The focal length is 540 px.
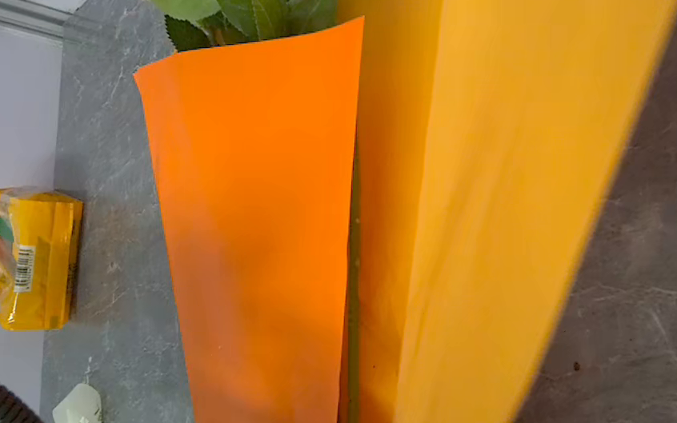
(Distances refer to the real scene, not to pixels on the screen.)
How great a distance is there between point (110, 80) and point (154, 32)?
108 mm

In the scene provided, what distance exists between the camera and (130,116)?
1.848 ft

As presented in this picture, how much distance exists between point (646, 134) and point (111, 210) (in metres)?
0.52

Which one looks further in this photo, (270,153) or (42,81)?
(42,81)

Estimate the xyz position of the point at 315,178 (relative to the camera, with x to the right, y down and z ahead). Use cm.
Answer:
(-1.1, -1.8, 29.8)

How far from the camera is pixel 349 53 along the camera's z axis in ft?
0.93

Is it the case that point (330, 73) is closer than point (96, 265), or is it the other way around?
point (330, 73)

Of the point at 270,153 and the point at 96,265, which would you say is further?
the point at 96,265

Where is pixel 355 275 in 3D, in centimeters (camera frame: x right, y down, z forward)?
(1.1, 3.2, 30.1)

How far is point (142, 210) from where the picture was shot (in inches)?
20.68

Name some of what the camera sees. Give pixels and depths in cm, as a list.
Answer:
- green stem (351, 300): 29.9 cm

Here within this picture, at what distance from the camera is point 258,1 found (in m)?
0.31

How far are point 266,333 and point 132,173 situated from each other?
0.978ft

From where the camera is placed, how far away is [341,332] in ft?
0.94

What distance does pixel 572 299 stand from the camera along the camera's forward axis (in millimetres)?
213

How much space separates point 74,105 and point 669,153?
692mm

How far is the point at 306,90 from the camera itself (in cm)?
29.7

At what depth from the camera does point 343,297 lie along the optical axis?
287 millimetres
